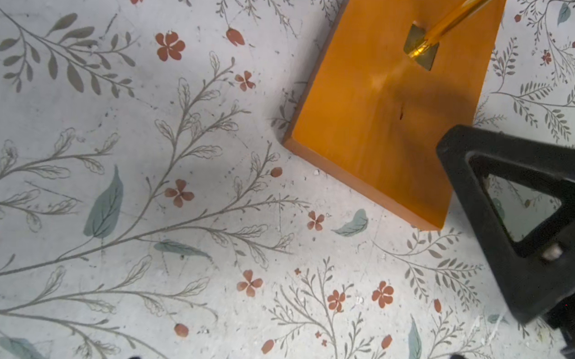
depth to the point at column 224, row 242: 173 millimetres
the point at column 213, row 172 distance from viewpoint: 177 millimetres
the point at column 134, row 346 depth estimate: 151 millimetres
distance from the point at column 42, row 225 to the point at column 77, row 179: 25 millimetres
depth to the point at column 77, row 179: 154 millimetres
